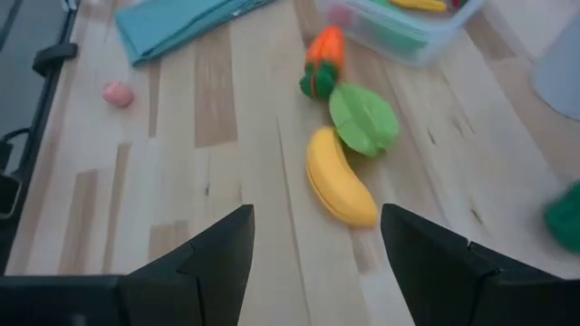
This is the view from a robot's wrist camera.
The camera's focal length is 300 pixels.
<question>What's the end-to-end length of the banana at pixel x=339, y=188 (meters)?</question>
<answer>Roughly 0.08 m.</answer>
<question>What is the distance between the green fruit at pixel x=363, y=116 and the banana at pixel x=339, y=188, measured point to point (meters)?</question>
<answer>Roughly 0.07 m.</answer>
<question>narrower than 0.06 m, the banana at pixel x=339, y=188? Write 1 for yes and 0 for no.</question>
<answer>1</answer>
